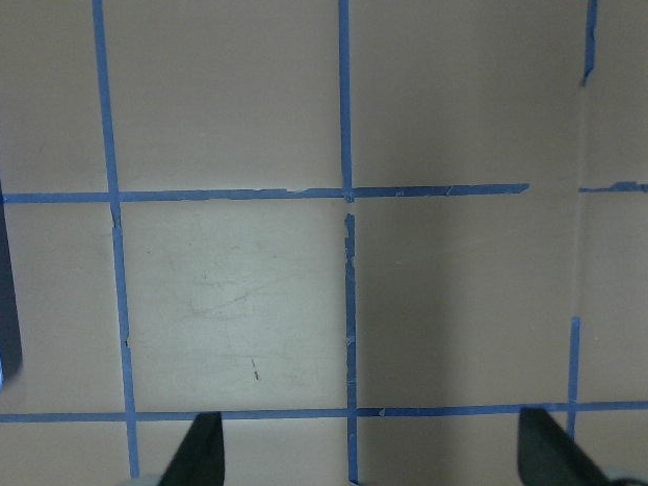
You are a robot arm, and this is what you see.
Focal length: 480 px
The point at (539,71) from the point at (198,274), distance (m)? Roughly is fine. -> 0.40 m
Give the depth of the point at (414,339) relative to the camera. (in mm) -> 512 mm
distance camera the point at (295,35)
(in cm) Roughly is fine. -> 47 cm
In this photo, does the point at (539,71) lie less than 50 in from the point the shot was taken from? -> yes
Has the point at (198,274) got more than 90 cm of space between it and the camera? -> no
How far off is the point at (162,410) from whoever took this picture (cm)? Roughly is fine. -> 52 cm
